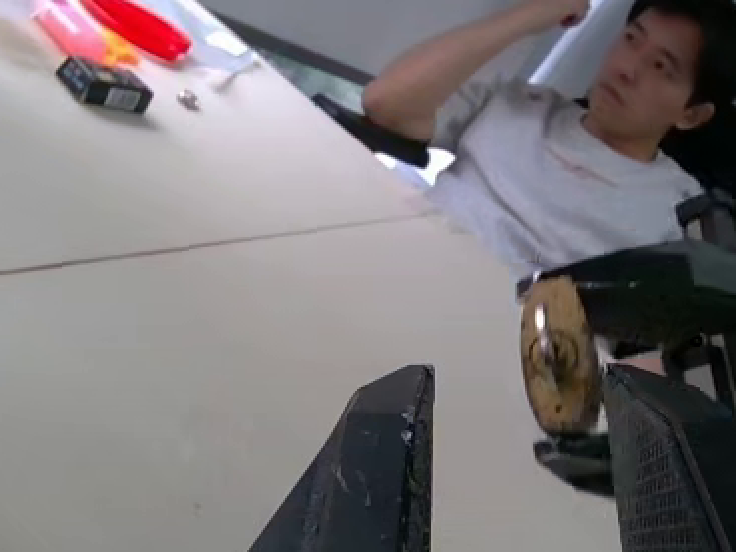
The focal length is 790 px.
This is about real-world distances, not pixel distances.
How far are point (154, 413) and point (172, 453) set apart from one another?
0.02 meters

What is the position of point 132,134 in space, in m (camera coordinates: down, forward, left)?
(-0.079, 0.465, 0.132)

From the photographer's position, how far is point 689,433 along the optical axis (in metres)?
0.07

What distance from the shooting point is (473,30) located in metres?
1.08

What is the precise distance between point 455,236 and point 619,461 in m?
0.61

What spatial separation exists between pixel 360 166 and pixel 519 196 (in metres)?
0.41

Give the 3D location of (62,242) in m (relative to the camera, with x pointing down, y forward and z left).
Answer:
(-0.013, 0.335, 0.124)

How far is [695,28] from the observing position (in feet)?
3.18

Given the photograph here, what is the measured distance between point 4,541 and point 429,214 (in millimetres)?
543

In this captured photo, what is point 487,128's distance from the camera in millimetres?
1112

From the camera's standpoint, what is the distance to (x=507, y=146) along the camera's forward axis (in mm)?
1092

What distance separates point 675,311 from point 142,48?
51.6 centimetres

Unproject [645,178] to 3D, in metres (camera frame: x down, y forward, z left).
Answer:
(-0.137, 1.081, -0.388)

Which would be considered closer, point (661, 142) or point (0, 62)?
point (0, 62)

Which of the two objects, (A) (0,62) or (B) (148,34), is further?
(B) (148,34)

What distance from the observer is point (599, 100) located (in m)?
1.07

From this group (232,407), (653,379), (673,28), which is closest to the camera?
(653,379)

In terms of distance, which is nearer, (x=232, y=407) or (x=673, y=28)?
(x=232, y=407)

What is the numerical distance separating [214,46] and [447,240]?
0.26 metres

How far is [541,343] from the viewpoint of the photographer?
0.369 ft

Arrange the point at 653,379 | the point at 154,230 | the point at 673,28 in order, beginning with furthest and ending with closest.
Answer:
the point at 673,28 > the point at 154,230 > the point at 653,379

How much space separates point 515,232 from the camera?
1.03 metres

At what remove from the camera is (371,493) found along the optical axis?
0.07 meters
